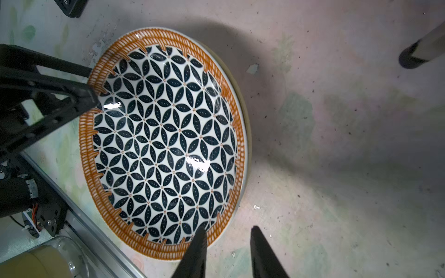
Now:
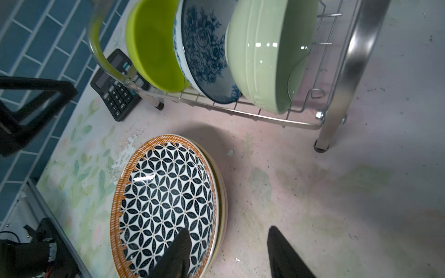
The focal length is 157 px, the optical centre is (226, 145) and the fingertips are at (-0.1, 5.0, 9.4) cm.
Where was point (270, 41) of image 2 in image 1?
out of view
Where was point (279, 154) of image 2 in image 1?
[335, 72]
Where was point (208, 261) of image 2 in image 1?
[228, 221]
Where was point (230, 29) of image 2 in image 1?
out of view
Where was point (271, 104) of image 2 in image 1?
out of view
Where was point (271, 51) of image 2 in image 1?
out of view
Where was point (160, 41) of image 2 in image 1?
out of view
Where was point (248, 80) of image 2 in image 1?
out of view
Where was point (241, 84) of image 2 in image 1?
out of view
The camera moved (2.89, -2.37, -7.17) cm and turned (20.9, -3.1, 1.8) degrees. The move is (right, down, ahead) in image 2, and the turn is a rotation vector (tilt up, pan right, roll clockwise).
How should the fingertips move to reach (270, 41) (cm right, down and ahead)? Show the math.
In image 1: out of view, so can't triangulate
Depth ≈ 10.1 cm
Right of the camera ≈ 2.8 cm
Down from the camera ≈ -6.3 cm
From the fingertips = (right, down, depth) - fingertips = (2.8, -6.3, 10.1) - (-0.1, 5.0, 9.4) = (2.9, -11.3, 0.7) cm
Between the fingers? no
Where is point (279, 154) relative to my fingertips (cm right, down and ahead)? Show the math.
In image 1: (335, 72)
Lens distortion: small
Without the rotation = (335, 72) rotated by (-20.9, 3.1, -1.8) degrees = (335, 129)
Disparity in x = 335 - 279 = 56 px
Pixels from centre = 335 - 226 = 109 px
Depth = (focal length × move right - pixels from centre × move ahead) / disparity = (157 × 2.89 - 109 × (-7.17)) / 56 = (453.73 - (-781.53)) / 56 = 1235.26 / 56 = 22.1 cm
Right of the camera = (x - centre x) × depth / focal length = (279 - 226) × 22.1 / 157 = 7.5 cm
Down from the camera = (y - centre y) × depth / focal length = (154 - 145) × 22.1 / 157 = 1.3 cm
From the fingertips = (right, down, depth) - fingertips = (7.5, 1.3, 22.1) - (-0.1, 5.0, 9.4) = (7.6, -3.7, 12.7) cm
Between the fingers? no
